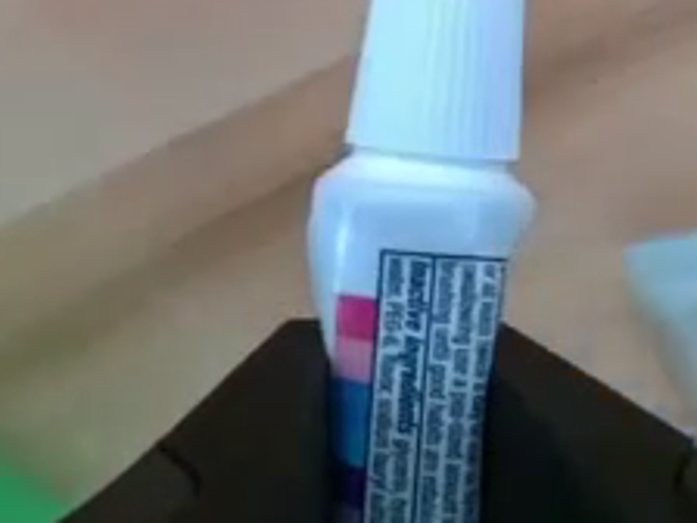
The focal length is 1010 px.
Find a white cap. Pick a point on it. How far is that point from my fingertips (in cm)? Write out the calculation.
Where the fingertips would meet: pixel (400, 375), depth: about 11.0 cm
White cap: pixel (437, 60), depth: about 9.5 cm
Ahead = object depth - fingertip depth = 9.5 - 11.0 = -1.5 cm
Right of the fingertips: about 0.2 cm
Down from the fingertips: about -3.2 cm
Straight-line distance = sqrt(ahead^2 + right^2 + down^2) = sqrt((-1.5)^2 + 0.2^2 + (-3.2)^2) = 3.5 cm
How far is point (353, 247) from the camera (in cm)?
9.7
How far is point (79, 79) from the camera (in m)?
0.167
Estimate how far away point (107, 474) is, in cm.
17.6
